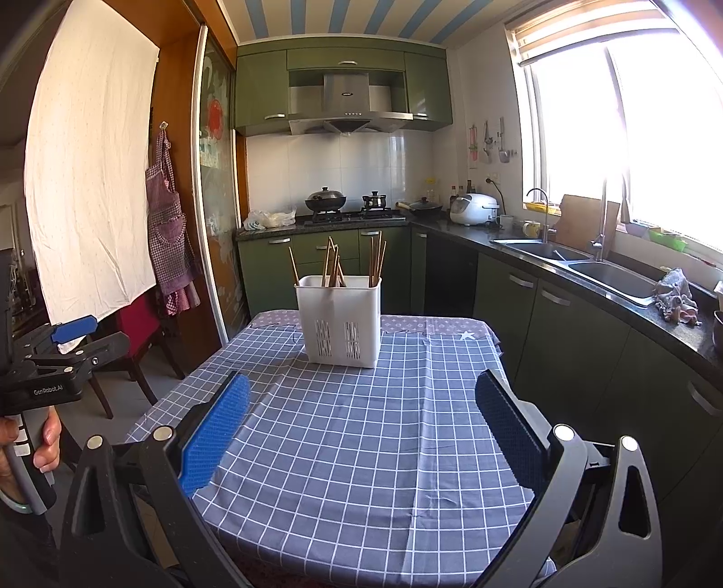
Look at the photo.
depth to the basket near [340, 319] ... 46.8 cm
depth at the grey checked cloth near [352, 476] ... 28.8 cm
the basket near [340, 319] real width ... 14.1 cm
